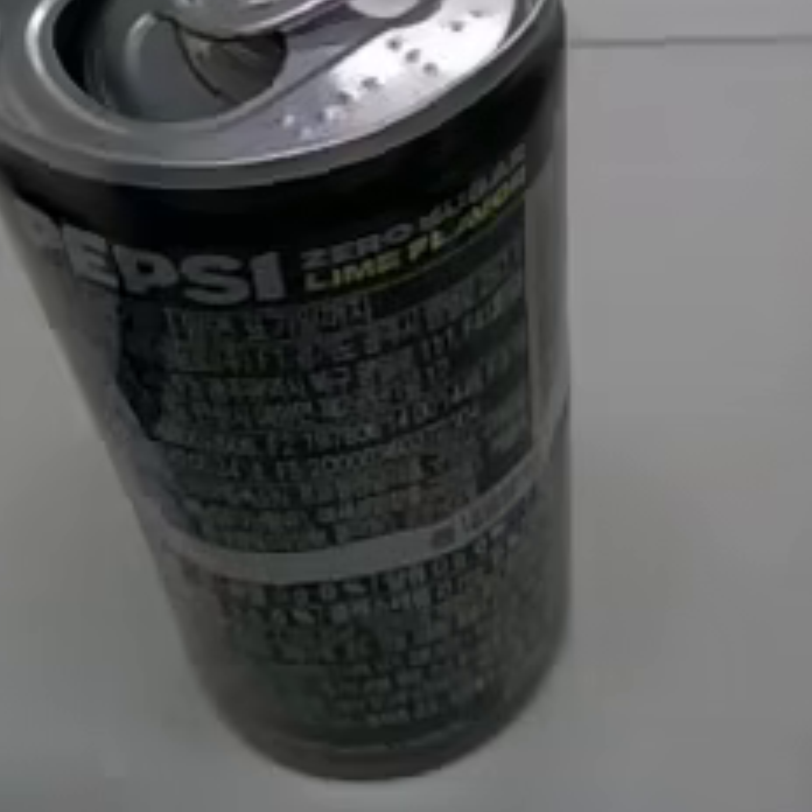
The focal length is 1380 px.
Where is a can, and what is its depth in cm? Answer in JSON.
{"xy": [288, 173], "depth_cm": 10.3}
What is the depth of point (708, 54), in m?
0.27
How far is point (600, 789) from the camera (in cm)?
17.0
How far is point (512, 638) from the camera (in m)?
0.16
